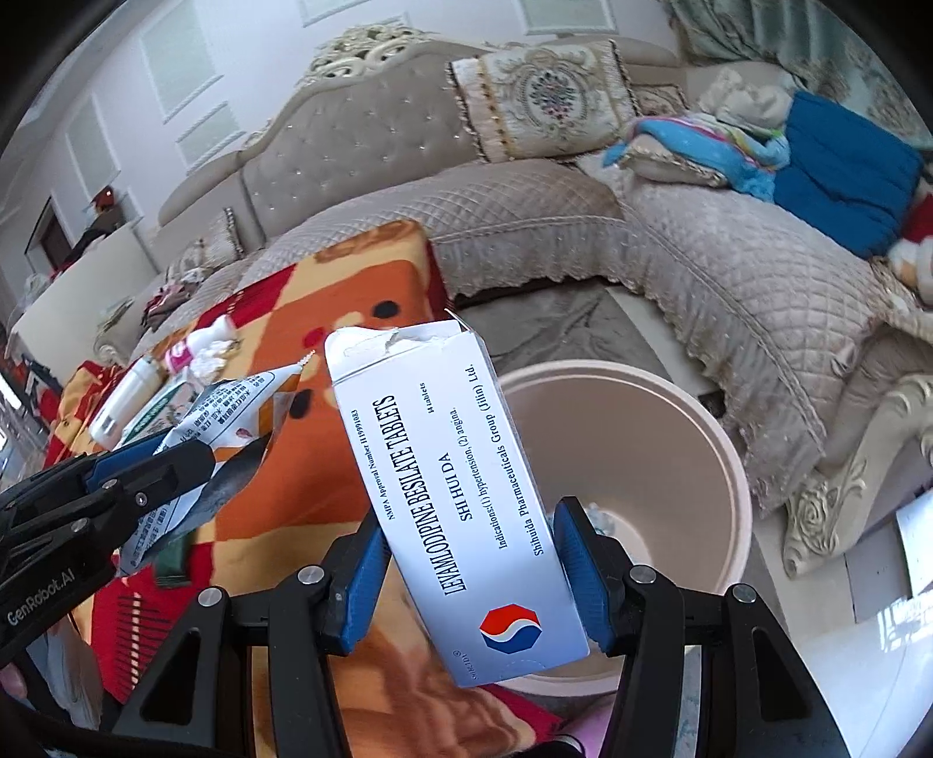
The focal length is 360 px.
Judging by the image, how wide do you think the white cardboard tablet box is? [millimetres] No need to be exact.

46 mm.

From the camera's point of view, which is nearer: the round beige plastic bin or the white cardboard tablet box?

The white cardboard tablet box.

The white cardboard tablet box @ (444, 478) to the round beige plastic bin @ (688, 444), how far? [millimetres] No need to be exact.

245 mm.

